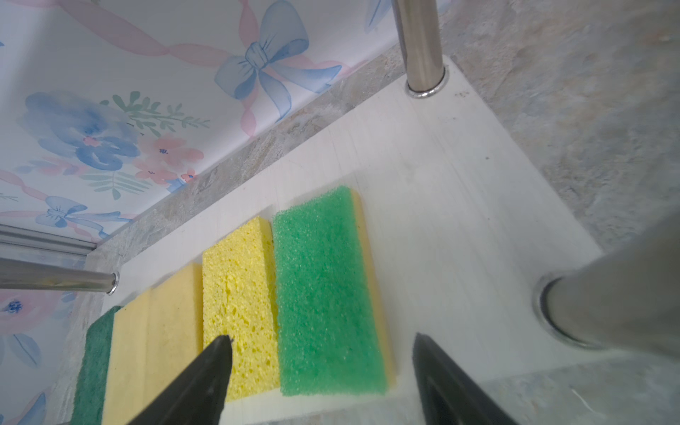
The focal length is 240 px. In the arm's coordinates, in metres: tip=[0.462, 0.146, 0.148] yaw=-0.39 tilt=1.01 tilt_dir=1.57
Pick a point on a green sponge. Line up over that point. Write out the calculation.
Green sponge: pixel (331, 360)
Where the gripper would land: (363, 342)
Gap right in the image ~ -0.019 m
Gap up in the image ~ -0.008 m
Image right, in the arm's axes = (cos(yaw), sin(yaw)) = (cos(-0.39), sin(-0.39)) = (0.925, -0.380)
Image up, in the arm's axes = (-sin(yaw), cos(yaw)) = (0.380, 0.925)
Move = gap right * image right + gap up * image up = -0.019 * (0.925, -0.380) + (-0.008) * (0.380, 0.925) = (-0.021, 0.000) m
Target = tip + move = (0.462, 0.146) + (-0.021, 0.000) = (0.441, 0.146) m
Distance to move = sqrt((-0.021)**2 + 0.000**2) = 0.021 m
Lined up to begin with (within 0.02 m)? 0.021 >= 0.02, so no
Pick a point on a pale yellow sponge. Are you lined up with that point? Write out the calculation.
Pale yellow sponge: pixel (239, 295)
Where the gripper would land: (363, 342)
Gap right in the image ~ -0.104 m
Gap up in the image ~ 0.031 m
Image right, in the arm's axes = (cos(yaw), sin(yaw)) = (cos(-0.39), sin(-0.39)) = (0.925, -0.380)
Image up, in the arm's axes = (-sin(yaw), cos(yaw)) = (0.380, 0.925)
Move = gap right * image right + gap up * image up = -0.104 * (0.925, -0.380) + 0.031 * (0.380, 0.925) = (-0.084, 0.068) m
Target = tip + move = (0.462, 0.146) + (-0.084, 0.068) = (0.378, 0.214) m
Distance to move = sqrt((-0.084)**2 + 0.068**2) = 0.108 m
Lined up (within 0.02 m)? 0.108 >= 0.02, so no
